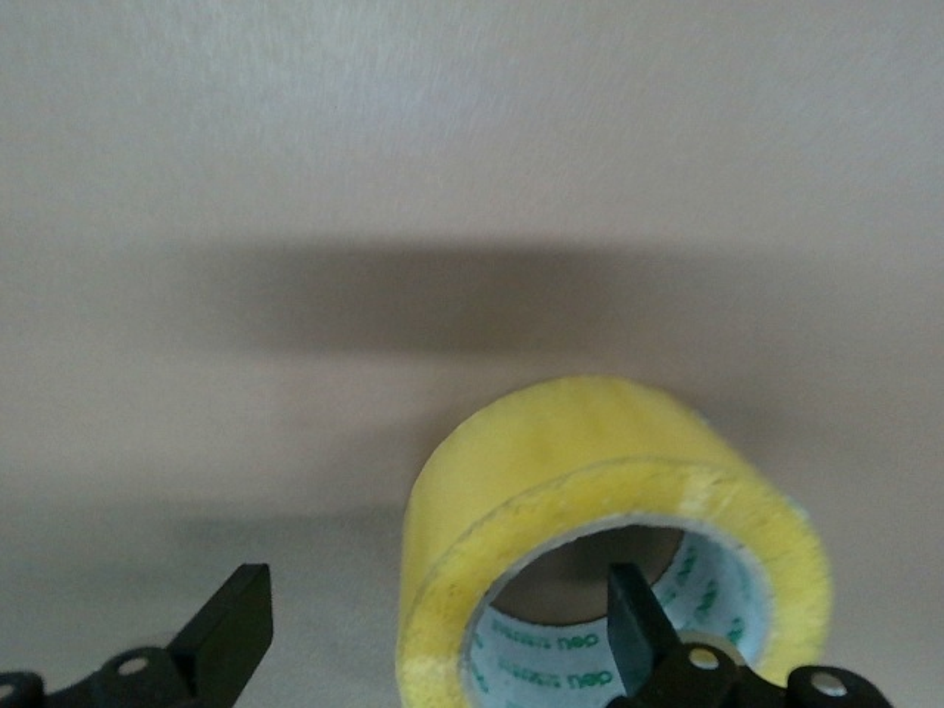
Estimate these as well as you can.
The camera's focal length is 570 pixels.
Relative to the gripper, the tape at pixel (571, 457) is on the right.
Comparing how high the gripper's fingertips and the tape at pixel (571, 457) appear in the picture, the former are lower.
